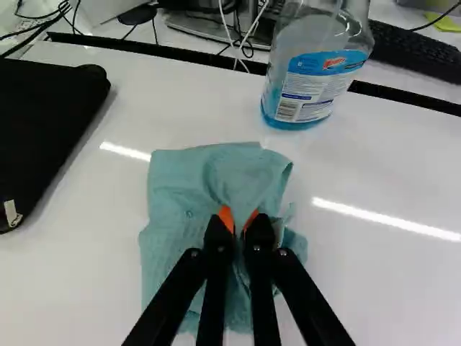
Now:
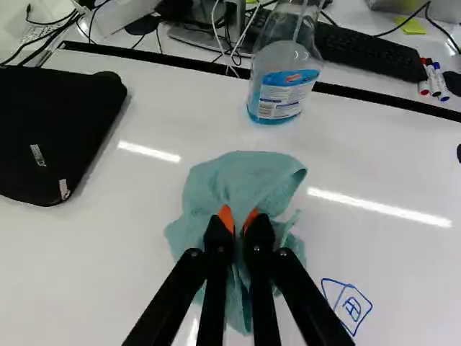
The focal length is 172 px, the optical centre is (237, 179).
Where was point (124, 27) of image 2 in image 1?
[116, 17]
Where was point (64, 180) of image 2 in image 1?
[12, 202]
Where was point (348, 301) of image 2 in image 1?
out of view
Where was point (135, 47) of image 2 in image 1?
[126, 38]
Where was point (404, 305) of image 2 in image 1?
out of view
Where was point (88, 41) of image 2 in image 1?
[73, 31]
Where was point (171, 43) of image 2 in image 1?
[169, 33]
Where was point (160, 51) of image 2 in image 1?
[156, 42]
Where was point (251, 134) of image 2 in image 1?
[265, 142]
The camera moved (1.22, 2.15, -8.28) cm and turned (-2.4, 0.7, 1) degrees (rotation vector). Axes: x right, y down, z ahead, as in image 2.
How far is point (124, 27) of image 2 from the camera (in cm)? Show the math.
Match in image 1: (116, 17)
Lens distortion: too large to triangulate
Depth by eye ~ 43.9 cm
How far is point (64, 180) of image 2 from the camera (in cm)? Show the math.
Match in image 1: (12, 202)
Lens distortion: too large to triangulate
Depth by eye ~ 26.8 cm
